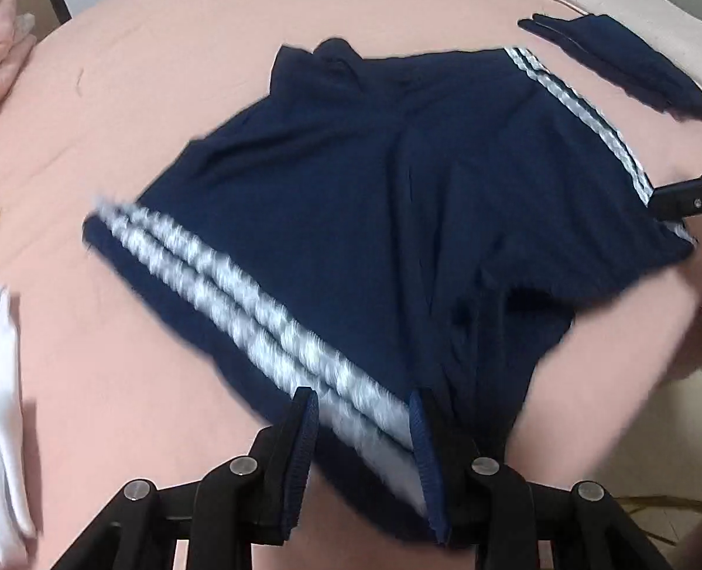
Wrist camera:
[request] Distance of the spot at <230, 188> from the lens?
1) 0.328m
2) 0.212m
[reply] 2
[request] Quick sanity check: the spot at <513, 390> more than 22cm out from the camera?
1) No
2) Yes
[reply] 1
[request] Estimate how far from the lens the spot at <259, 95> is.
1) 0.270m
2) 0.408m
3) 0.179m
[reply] 1
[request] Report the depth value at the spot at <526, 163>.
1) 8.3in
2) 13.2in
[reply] 1
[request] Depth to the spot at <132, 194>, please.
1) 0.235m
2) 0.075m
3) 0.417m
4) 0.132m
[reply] 1
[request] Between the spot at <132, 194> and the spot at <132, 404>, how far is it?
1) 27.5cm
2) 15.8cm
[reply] 2
